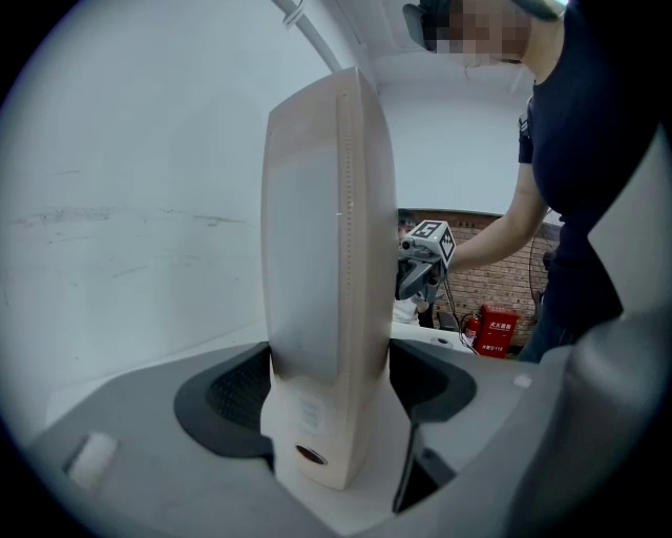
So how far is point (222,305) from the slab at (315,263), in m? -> 0.399
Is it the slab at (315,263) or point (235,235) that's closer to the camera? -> slab at (315,263)
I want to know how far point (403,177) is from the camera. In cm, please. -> 141.9
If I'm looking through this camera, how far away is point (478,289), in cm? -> 132.9
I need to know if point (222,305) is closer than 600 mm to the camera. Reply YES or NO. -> YES
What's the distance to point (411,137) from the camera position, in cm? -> 133.9
